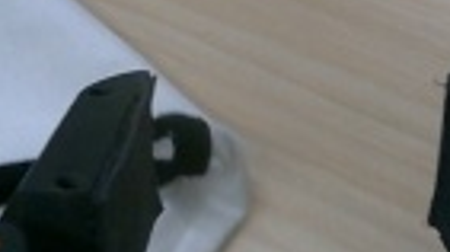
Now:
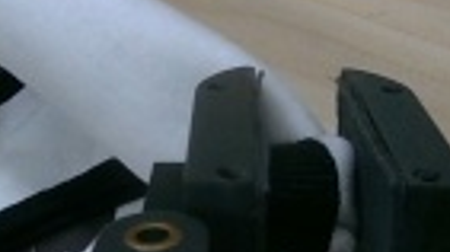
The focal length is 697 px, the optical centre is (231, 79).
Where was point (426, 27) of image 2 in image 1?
[242, 48]
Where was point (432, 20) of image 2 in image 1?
[248, 43]
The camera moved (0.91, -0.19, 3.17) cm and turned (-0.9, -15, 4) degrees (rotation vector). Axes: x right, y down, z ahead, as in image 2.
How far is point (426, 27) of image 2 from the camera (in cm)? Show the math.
Same point in image 1: (242, 48)
Lens distortion: small
Corrected for the turn = (242, 48) rotated by (0.9, 15, -4) degrees = (427, 28)
Disparity in x = 427 − 426 = 1 px, too small to triangulate
Depth by eye ≈ 17.9 cm
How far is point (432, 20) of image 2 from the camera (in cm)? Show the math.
Same point in image 1: (248, 43)
Lens distortion: small
Corrected for the turn = (248, 43) rotated by (0.9, 15, -4) degrees = (433, 23)
Disparity in y = 23 − 20 = 3 px, too small to triangulate
Depth by eye ≈ 17.9 cm
